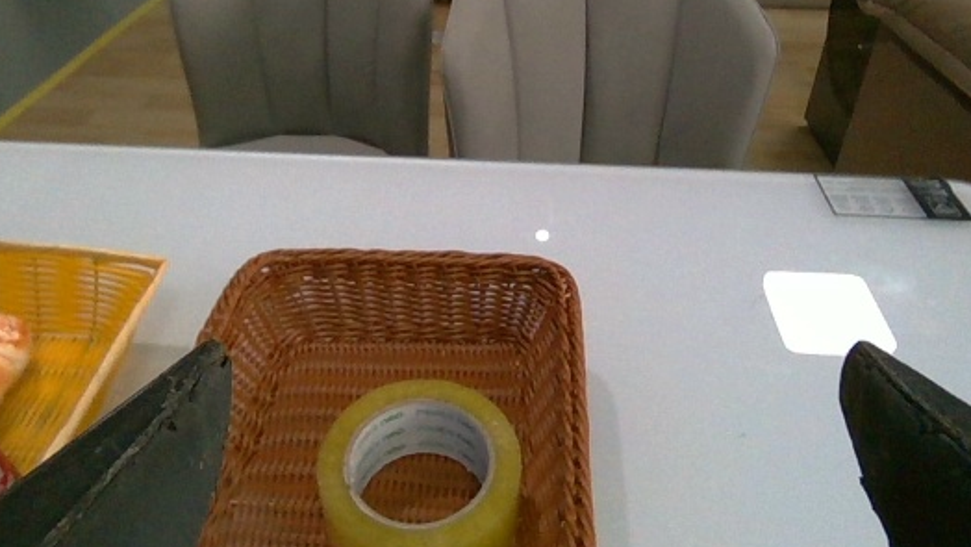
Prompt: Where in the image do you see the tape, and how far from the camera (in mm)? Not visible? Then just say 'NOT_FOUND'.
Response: (421, 490), 455 millimeters

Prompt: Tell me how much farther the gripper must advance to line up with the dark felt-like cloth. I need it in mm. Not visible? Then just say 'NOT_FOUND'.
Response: NOT_FOUND

